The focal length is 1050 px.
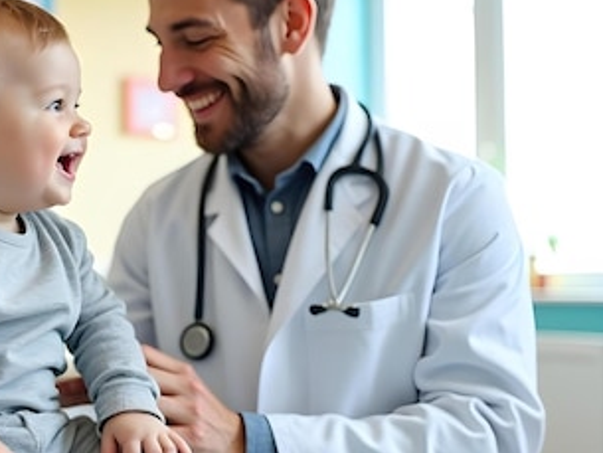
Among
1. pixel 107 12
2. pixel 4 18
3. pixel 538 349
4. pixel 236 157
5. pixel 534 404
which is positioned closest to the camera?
pixel 4 18

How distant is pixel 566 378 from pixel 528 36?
1196 mm

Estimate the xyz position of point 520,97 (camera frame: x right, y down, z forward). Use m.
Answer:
(0.72, -0.43, 3.60)

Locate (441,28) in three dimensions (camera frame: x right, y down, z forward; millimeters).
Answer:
(507, -721, 3922)

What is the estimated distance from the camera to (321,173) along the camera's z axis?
151 centimetres

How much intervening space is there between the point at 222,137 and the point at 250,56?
13cm

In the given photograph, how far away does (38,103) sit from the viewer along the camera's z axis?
3.30 ft

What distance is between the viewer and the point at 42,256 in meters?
1.04

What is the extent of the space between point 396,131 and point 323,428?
55 cm

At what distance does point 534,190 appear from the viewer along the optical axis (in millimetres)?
3520

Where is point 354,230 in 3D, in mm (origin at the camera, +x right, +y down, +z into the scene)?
(71, 5, 1447)

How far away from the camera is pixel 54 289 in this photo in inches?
39.8

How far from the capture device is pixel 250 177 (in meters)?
1.60

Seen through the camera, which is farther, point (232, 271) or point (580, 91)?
point (580, 91)

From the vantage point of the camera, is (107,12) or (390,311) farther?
(107,12)

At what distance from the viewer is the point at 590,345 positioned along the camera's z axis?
9.69 ft

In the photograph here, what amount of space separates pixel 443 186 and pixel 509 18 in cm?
237

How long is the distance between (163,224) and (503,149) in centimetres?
218

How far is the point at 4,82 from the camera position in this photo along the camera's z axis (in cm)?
99

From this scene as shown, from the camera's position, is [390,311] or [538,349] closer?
[390,311]

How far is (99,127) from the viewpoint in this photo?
3.74 m

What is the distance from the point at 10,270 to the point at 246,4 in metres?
0.73

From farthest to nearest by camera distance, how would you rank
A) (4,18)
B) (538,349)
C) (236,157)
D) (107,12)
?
(107,12), (538,349), (236,157), (4,18)
